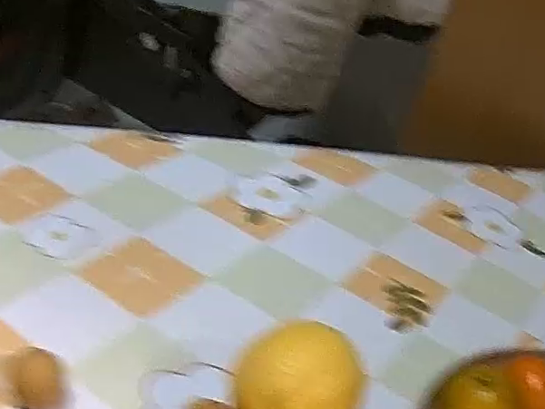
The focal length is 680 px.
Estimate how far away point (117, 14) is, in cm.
91.7
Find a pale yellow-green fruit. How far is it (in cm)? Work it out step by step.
Location: (297, 382)
Opposite edges: (237, 408), (355, 353)
Apparent size = √((355 − 237)² + (408 − 353)²) = 130 px
Physical size ≈ 5.7 cm
Depth = focal length × physical size ÷ apparent size = 680 × 5.7 ÷ 130 = 29.8 cm
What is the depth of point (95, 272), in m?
0.382
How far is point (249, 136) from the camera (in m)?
1.144
